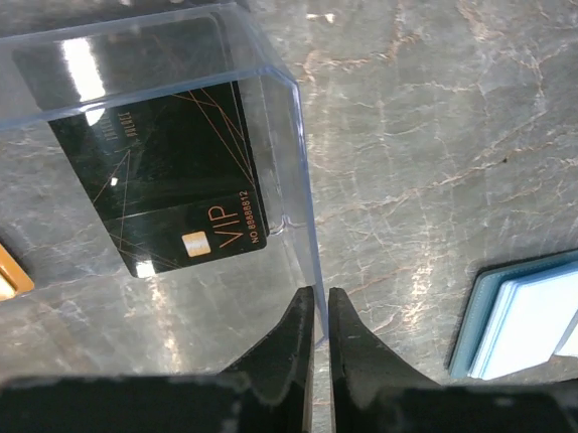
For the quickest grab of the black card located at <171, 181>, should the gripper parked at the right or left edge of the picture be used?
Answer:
Left.
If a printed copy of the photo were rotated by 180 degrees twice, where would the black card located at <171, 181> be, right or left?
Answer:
Left.
